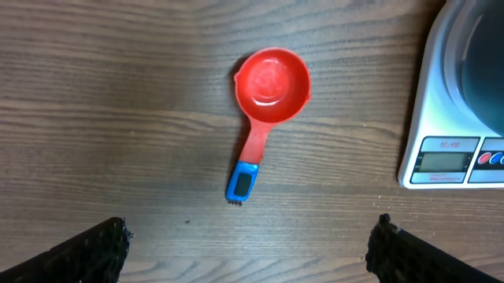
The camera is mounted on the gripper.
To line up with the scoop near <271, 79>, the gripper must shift right.
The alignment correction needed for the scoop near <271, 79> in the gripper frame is 0.017 m right and 0.021 m up.
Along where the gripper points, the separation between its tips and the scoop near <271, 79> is 0.166 m.
